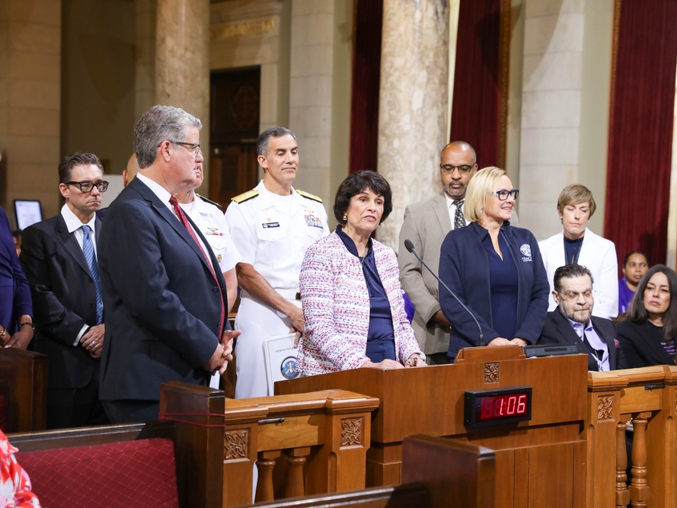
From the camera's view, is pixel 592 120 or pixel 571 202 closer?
pixel 571 202

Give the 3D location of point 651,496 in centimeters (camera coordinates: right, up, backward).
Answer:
(113, -87, -315)

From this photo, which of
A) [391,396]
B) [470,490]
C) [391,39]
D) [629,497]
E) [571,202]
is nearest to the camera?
[470,490]

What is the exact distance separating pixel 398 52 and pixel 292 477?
4.21m

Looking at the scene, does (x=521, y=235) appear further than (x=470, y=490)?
Yes

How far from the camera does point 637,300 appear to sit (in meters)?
3.87

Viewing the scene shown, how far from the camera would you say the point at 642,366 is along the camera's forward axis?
3.77 meters

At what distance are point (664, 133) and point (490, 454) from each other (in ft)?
19.6

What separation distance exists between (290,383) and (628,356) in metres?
1.75

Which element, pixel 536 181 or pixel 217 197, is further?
pixel 217 197

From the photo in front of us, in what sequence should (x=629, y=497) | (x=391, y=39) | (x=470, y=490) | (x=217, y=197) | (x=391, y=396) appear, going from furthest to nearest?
(x=217, y=197) > (x=391, y=39) > (x=629, y=497) > (x=391, y=396) > (x=470, y=490)

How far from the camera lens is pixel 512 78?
7511 mm

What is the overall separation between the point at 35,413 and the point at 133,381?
657 mm

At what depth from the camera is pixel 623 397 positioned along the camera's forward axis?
10.2ft

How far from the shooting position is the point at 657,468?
3155mm

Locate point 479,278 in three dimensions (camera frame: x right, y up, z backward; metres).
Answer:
(0.55, -0.10, -3.43)

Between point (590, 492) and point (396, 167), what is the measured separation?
11.5 ft

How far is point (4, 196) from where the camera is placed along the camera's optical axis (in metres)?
9.15

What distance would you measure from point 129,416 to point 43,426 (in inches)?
25.1

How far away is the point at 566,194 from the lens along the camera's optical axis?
4193mm

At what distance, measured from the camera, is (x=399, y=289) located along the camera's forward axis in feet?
10.1

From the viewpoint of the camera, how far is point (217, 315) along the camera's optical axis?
2.58 meters

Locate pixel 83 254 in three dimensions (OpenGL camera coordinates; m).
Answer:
(-1.01, 0.00, -3.49)
